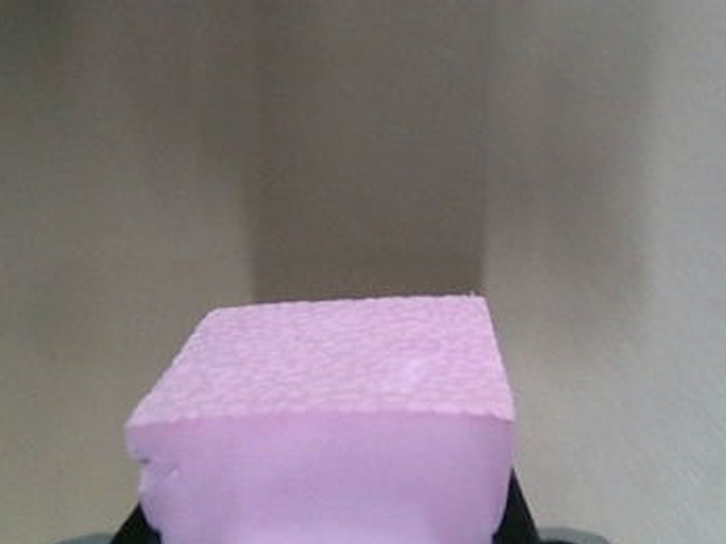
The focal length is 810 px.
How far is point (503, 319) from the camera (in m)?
0.211
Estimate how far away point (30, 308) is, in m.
0.244
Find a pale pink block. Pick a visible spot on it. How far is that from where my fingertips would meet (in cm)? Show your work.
Where the fingertips would meet: pixel (341, 482), depth ≈ 16.4 cm
Pale pink block: pixel (321, 444), depth ≈ 12.7 cm
Ahead = object depth - fingertip depth = 12.7 - 16.4 = -3.7 cm
Right of the fingertips ≈ -0.1 cm
Down from the fingertips ≈ -1.9 cm
Straight-line distance = sqrt(ahead^2 + right^2 + down^2) = sqrt((-3.7)^2 + (-0.1)^2 + (-1.9)^2) = 4.2 cm
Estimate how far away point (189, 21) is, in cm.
22.5
